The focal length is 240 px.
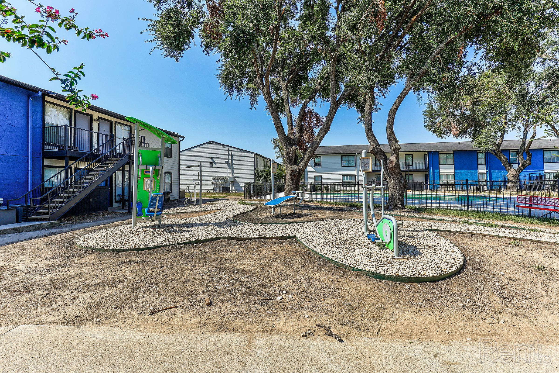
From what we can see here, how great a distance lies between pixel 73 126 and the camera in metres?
12.8

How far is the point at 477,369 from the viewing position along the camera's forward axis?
79.1 inches

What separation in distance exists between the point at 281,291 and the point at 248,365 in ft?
4.54

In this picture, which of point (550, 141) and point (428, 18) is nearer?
point (428, 18)

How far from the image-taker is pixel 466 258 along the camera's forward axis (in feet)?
15.4

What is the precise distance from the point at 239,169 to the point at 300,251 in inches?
1077

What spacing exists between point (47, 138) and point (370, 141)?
16.0m

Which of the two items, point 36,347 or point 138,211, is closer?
point 36,347

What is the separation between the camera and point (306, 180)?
36.6 metres

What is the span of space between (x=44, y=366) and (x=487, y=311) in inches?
183

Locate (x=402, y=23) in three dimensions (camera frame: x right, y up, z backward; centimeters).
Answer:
(546, 724, -1070)

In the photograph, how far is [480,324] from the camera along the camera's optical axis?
2.70 metres

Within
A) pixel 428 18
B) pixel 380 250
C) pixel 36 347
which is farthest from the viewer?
pixel 428 18

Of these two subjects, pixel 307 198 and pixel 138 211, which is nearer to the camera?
pixel 138 211

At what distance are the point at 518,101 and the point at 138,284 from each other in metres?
24.7

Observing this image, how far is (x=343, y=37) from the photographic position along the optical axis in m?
11.3

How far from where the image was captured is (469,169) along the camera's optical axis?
34.0m

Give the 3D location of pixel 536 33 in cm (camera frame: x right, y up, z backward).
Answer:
(942, 562, -884)

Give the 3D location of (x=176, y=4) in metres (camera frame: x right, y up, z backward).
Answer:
(-5.31, 9.39, -12.43)

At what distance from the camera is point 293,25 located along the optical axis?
13898 millimetres

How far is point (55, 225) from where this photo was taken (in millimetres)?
9172

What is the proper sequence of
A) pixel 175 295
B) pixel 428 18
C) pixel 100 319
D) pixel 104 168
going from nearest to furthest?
pixel 100 319 < pixel 175 295 < pixel 428 18 < pixel 104 168

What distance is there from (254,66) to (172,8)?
471 cm
